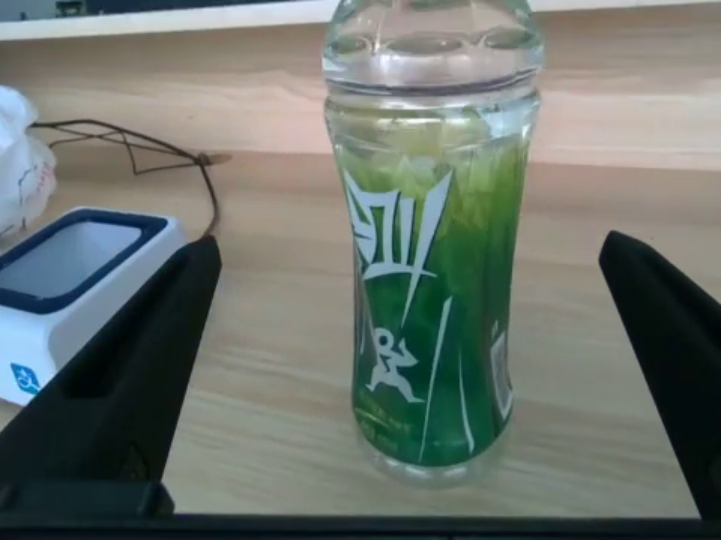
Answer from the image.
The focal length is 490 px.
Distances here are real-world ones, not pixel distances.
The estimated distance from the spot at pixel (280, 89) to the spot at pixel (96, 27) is 20.6 centimetres.
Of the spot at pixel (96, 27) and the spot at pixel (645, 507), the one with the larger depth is the spot at pixel (96, 27).
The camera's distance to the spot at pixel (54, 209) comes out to 54.7 centimetres.
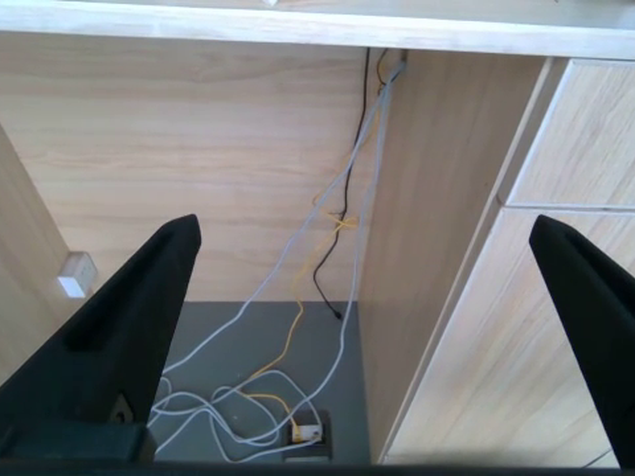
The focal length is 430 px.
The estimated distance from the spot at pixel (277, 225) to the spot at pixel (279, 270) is 15.9 centimetres.
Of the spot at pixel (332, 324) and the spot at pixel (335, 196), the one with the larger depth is the spot at pixel (332, 324).
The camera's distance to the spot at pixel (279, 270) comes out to 115.1 centimetres.
